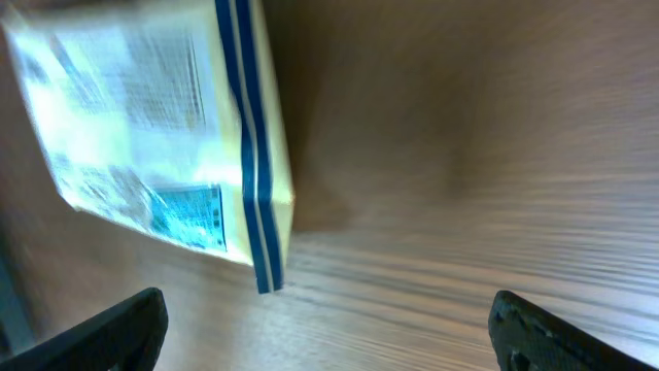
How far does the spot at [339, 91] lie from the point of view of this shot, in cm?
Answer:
15.0 cm
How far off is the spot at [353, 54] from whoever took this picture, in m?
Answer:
0.142 m
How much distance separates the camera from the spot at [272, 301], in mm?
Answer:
208 mm
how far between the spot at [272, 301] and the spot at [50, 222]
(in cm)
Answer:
28.4 cm
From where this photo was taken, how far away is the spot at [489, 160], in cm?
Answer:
12.7 cm
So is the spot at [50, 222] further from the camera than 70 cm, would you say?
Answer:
no
